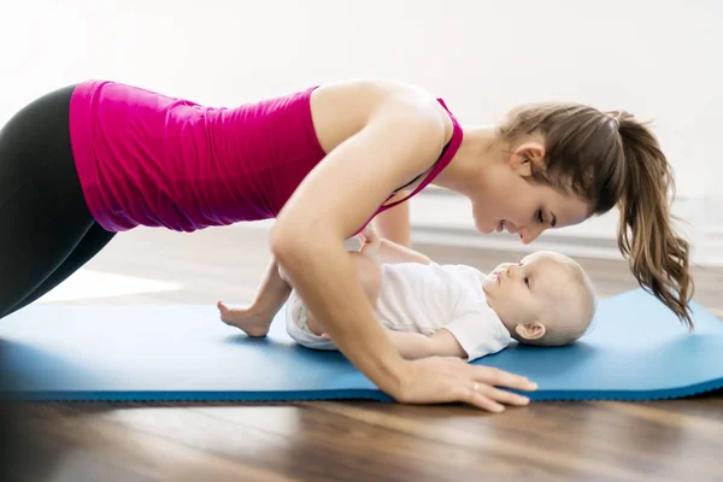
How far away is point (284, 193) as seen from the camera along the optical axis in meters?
1.58

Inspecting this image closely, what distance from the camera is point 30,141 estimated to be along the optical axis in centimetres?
157

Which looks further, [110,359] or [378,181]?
[110,359]

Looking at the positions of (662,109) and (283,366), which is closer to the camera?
(283,366)

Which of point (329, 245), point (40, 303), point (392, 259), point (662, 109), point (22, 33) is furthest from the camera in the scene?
point (22, 33)

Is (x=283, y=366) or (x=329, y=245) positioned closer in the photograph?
(x=329, y=245)

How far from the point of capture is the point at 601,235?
327 centimetres

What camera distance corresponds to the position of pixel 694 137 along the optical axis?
309 centimetres

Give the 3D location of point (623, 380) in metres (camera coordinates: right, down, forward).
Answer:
(0.48, 0.26, 1.54)

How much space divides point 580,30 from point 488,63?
0.39 meters

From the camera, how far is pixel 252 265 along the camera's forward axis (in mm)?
3123

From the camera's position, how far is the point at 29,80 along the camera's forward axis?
189 inches

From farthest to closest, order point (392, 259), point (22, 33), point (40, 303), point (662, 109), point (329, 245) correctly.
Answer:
point (22, 33)
point (662, 109)
point (40, 303)
point (392, 259)
point (329, 245)

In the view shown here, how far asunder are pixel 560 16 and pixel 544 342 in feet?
5.98

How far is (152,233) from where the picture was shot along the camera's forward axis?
4.26 meters

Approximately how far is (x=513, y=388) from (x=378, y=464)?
38 cm

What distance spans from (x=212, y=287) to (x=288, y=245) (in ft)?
4.89

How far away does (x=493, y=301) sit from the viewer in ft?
5.80

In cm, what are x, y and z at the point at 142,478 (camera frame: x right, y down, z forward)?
(-30, 33, 117)

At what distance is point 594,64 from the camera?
3.18 metres

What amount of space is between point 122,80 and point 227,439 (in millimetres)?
3564

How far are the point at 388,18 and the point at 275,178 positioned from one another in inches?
88.1

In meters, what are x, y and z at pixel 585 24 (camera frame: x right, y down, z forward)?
(0.85, -0.82, 3.18)
